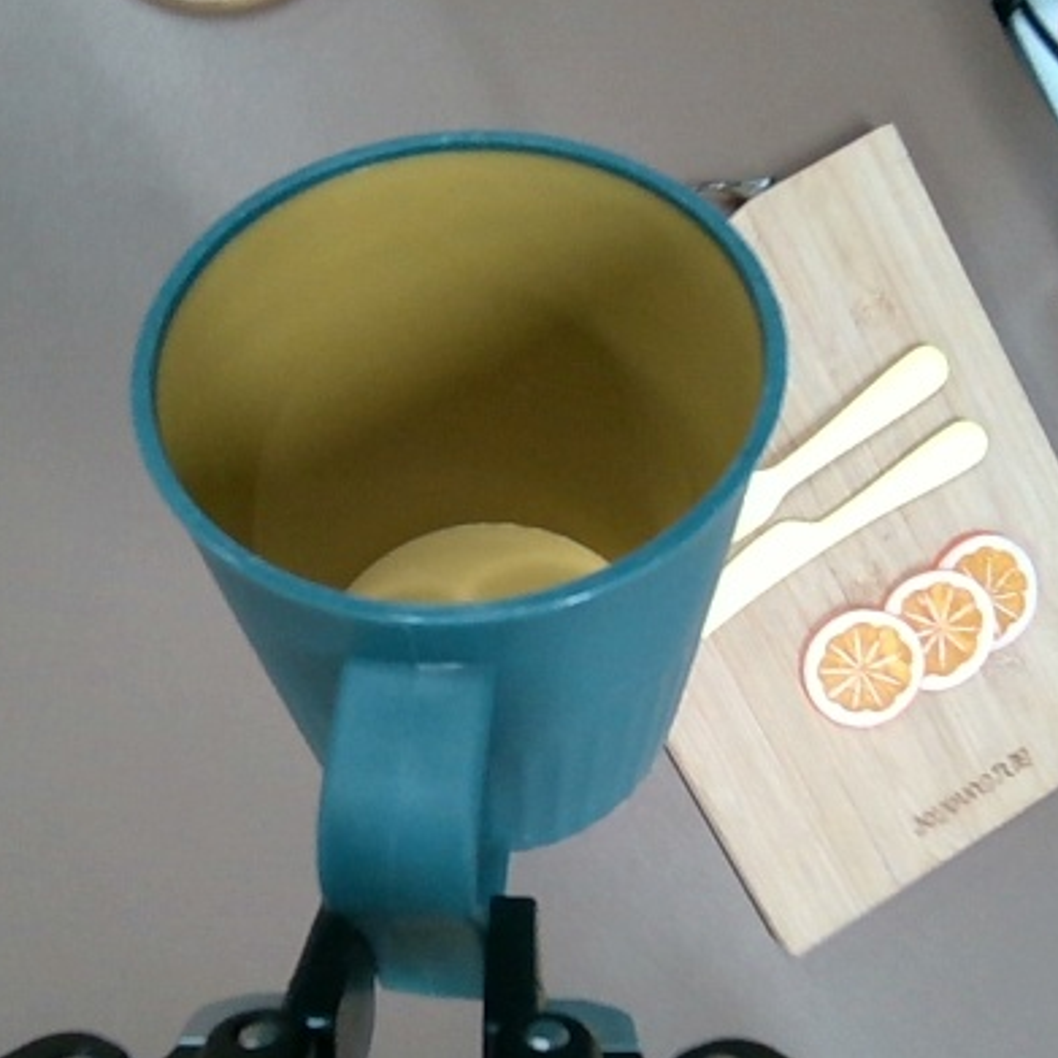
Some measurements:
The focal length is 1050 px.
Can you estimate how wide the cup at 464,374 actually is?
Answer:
about 0.066 m
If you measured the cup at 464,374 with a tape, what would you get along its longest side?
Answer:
about 0.099 m
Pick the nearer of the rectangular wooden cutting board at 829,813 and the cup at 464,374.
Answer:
the cup
